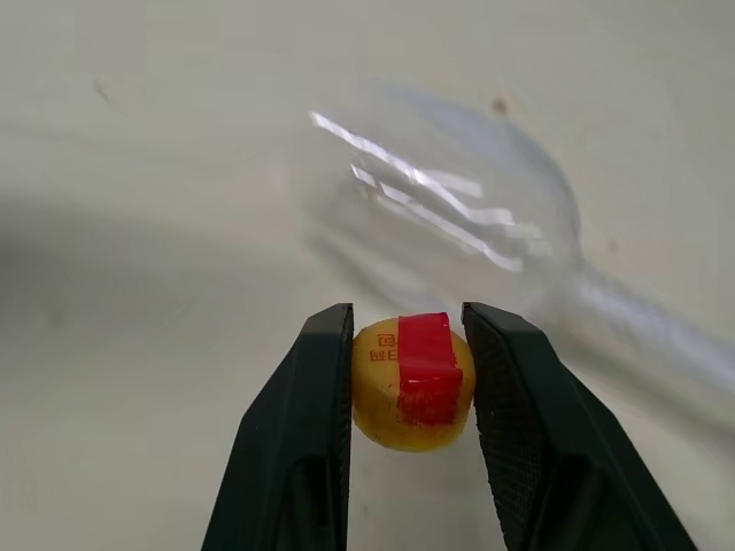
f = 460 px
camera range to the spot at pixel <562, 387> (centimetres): 7
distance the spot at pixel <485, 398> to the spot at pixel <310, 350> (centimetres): 3
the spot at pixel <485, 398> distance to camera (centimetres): 8
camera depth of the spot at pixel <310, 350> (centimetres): 8
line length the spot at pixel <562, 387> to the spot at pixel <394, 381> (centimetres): 3
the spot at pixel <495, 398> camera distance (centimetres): 8
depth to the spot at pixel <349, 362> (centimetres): 8
